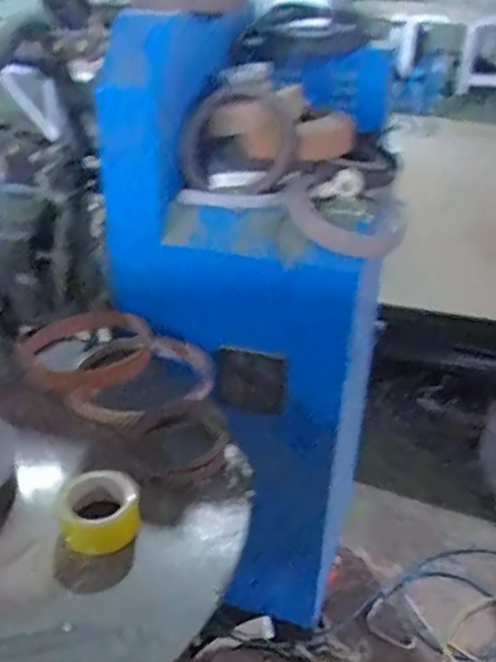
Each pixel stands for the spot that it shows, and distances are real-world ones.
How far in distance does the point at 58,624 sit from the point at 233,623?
1018 mm

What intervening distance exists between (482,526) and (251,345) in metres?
1.222

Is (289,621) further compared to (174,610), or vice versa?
(289,621)

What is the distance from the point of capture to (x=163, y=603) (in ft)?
2.351

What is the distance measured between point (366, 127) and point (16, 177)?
2.567ft

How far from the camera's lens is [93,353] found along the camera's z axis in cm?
118.8

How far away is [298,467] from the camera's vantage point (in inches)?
59.27

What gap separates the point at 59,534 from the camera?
80.8 cm

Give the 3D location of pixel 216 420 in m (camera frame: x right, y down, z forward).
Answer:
(-0.049, 0.138, 0.999)

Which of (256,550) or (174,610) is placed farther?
(256,550)

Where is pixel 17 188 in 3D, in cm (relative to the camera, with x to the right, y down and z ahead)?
(-51.2, -31.5, 145.0)

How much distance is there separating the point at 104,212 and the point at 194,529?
67.0cm

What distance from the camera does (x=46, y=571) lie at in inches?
29.93

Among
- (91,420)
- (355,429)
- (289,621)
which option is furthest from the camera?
(355,429)

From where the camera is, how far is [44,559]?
2.558 ft

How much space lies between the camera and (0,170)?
144.1 centimetres

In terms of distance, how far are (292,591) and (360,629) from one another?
0.889ft

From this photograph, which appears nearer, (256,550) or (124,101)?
(124,101)

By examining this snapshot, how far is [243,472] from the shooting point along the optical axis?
0.942 meters

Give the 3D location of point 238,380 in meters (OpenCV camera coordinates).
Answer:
(-0.020, 0.105, 1.376)

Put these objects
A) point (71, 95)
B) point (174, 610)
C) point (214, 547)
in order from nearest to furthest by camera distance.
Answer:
point (174, 610), point (214, 547), point (71, 95)

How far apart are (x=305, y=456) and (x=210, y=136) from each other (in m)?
0.731

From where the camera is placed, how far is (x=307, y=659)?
160.7 cm
